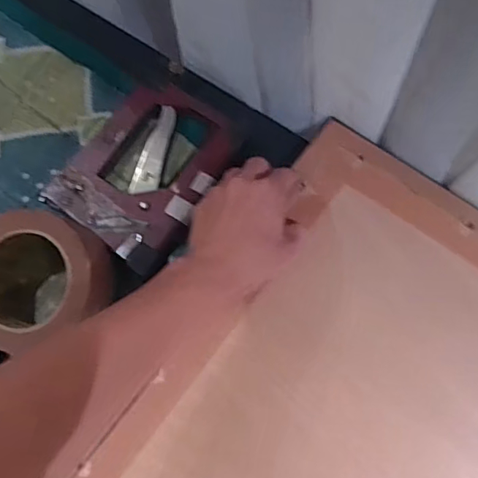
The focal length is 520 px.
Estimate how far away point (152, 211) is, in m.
0.469
